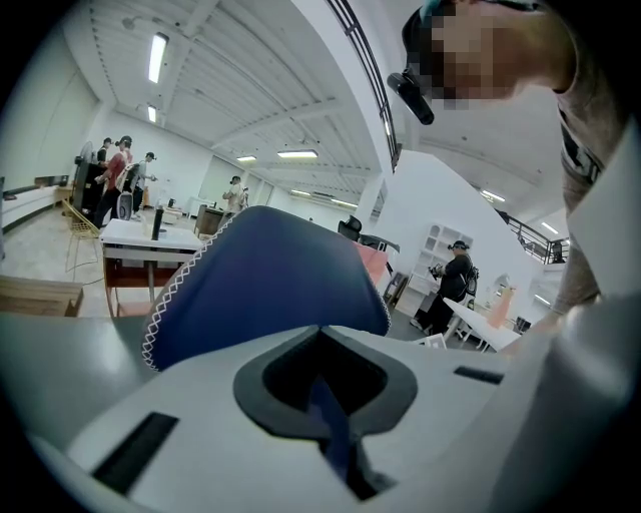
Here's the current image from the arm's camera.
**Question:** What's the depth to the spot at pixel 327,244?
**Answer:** Around 28.5cm.

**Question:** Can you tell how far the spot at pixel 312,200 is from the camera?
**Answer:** Around 573.1cm.

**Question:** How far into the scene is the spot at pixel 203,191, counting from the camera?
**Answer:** Around 444.7cm.

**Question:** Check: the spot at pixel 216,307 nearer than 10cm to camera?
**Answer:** No.

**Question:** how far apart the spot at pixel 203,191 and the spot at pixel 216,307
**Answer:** Around 630.6cm.

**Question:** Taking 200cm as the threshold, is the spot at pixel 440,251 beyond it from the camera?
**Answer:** Yes.

